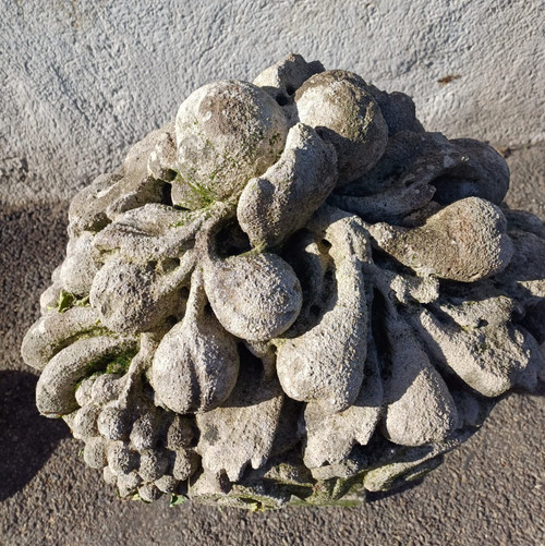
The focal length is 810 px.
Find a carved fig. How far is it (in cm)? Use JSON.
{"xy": [195, 359], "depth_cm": 59.7}
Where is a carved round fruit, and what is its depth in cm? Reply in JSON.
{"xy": [225, 141], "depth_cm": 59.6}
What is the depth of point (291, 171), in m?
0.583
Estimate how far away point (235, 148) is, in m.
0.597
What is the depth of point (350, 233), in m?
0.628
